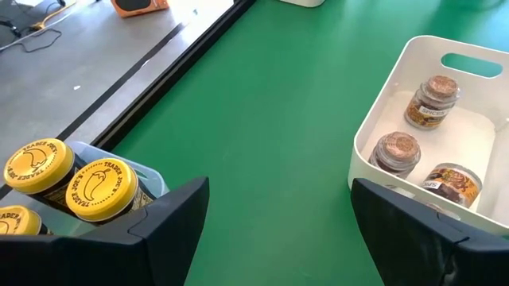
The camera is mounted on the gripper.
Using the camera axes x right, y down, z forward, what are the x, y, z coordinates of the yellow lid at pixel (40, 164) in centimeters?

(-18.0, 1.5, 21.2)

